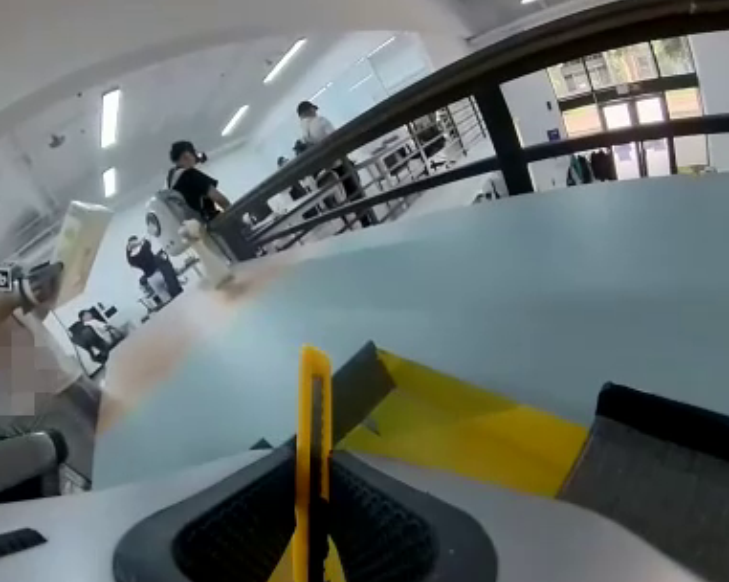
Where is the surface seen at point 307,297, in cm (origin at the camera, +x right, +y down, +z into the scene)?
(-11.6, 1.3, 57.8)

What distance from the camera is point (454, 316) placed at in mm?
317

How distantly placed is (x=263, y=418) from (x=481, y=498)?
0.986 feet

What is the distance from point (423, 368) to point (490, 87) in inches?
25.53

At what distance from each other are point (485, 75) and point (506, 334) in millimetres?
580

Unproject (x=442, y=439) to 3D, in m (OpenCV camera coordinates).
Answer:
(0.058, 0.103, 0.189)

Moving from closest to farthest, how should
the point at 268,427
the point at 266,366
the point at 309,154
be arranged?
the point at 268,427 → the point at 266,366 → the point at 309,154

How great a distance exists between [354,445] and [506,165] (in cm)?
69.0

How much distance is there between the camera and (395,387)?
9.69 inches

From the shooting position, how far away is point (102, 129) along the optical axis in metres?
2.407

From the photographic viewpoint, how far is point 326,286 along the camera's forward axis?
0.580 metres

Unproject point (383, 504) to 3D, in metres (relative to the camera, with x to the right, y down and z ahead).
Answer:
(0.007, 0.059, 0.069)

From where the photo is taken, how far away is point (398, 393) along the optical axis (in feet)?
0.794

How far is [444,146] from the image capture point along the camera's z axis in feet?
13.687

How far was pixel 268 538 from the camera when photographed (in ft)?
0.241

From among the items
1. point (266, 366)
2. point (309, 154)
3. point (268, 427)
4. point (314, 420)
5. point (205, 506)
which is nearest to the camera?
point (205, 506)

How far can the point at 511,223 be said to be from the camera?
1.474 feet

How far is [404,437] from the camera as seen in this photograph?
0.666ft

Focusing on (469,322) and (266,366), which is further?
(266,366)

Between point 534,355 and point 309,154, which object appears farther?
point 309,154

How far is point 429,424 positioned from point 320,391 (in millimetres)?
132

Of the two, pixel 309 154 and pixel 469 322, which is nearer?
pixel 469 322

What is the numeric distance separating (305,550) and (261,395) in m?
0.294
